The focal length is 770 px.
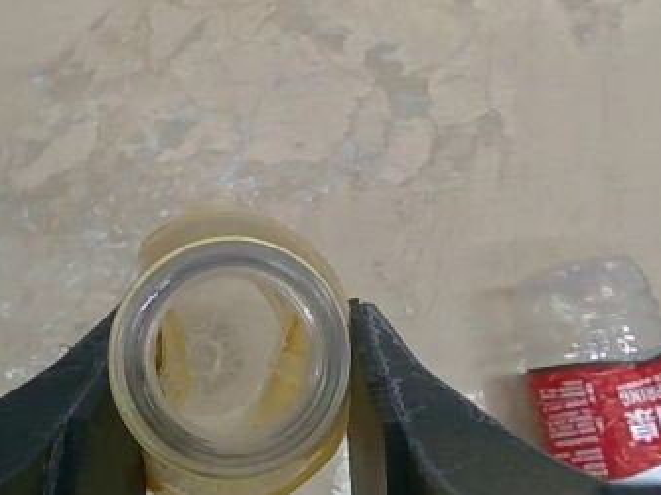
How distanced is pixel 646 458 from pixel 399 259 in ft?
0.456

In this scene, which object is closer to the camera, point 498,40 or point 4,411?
point 4,411

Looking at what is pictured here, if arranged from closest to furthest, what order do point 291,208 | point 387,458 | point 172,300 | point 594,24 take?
1. point 387,458
2. point 172,300
3. point 291,208
4. point 594,24

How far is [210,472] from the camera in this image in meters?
0.126

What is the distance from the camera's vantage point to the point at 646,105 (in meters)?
0.435

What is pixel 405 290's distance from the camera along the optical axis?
38.4cm

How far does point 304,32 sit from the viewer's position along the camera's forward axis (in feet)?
1.361

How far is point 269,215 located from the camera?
38.3 cm

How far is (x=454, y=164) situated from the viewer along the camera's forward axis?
407mm

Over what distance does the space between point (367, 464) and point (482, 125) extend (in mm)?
340

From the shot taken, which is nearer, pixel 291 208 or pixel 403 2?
pixel 291 208

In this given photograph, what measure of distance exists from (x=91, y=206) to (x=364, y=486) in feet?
0.976

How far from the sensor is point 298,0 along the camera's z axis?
41.9 cm

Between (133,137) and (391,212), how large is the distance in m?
0.137

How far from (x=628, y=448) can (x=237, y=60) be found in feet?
0.857

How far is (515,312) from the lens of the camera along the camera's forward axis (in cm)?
38.9

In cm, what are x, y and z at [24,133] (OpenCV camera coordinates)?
(-15.4, -5.7, 37.5)

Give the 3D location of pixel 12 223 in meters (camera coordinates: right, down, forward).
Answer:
(-0.153, -0.011, 0.363)

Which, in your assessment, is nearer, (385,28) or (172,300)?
(172,300)

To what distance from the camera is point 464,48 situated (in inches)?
16.81

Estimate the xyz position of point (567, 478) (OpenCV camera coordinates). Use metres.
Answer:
(0.021, 0.020, 0.070)

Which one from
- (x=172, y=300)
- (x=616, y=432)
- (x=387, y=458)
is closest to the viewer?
(x=387, y=458)

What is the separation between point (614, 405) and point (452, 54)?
20.5 centimetres
